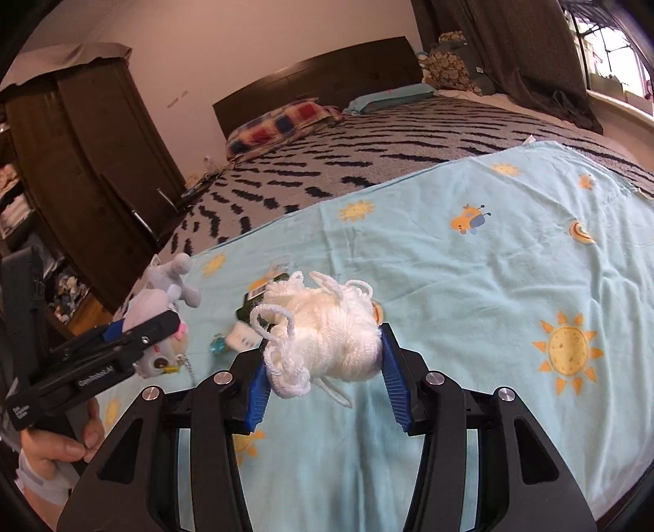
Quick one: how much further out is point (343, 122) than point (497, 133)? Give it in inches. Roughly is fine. about 27in
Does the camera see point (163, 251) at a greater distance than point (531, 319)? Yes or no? yes
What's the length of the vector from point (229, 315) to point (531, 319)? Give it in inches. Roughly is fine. about 14in
